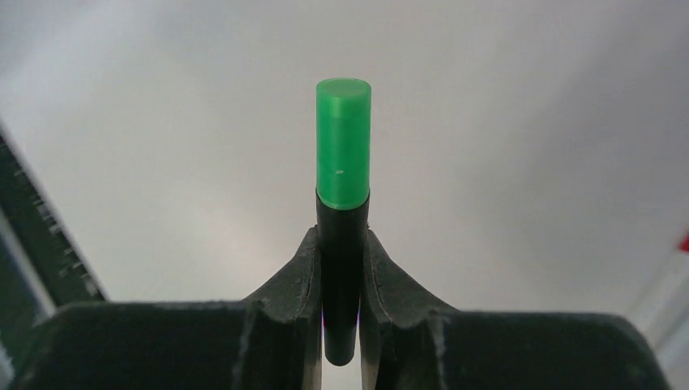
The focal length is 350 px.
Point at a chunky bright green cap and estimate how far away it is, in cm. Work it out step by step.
Pixel: (343, 93)
Edges: (343, 78), (343, 209)
Span in pixels = 209 − 78 = 131 px
Real span ≈ 3.6 cm
Depth = focal length × real span / span in pixels = 350 × 3.6 / 131 = 9.6 cm
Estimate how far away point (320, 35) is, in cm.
30.3
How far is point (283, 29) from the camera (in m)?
0.313
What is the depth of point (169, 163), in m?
0.328
